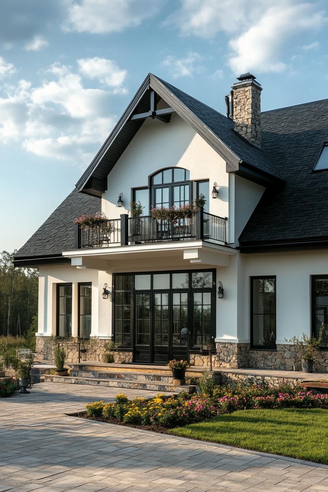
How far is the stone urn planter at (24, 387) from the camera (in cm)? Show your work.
Edges: (24, 378), (24, 393)
Real size ≈ 35.6 cm
Size in the image = 393 − 378 = 15 px
Focal length ≈ 550 px
Distance from the camera = focal length × real size ÷ size in the image = 550 × 35.6 ÷ 15 = 1305.3 cm
